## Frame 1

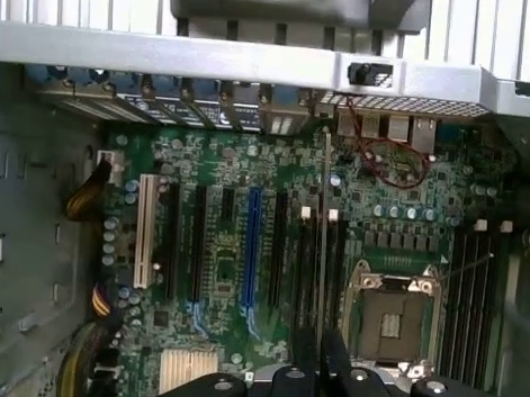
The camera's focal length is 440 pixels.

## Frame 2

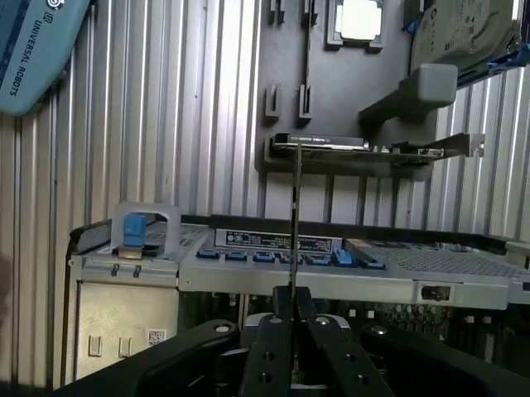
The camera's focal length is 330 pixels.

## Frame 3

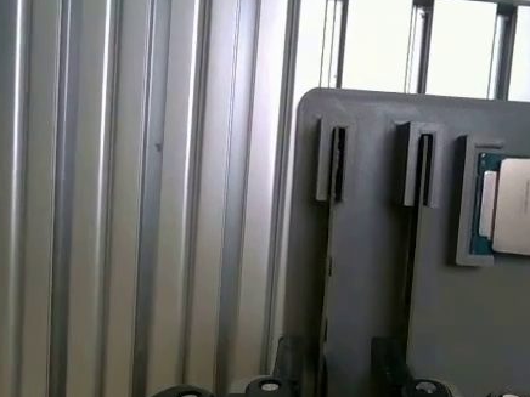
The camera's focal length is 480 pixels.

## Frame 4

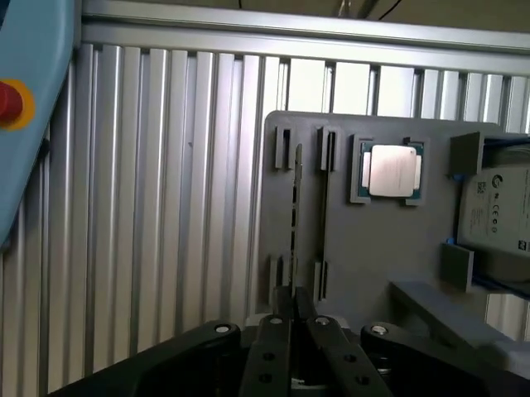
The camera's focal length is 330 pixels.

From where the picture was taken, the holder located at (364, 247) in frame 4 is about 29 cm away.
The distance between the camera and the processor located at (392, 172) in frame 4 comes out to 27 cm.
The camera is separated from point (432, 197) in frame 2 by 39 cm.
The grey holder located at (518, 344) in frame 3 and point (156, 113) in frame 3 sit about 20 cm from each other.
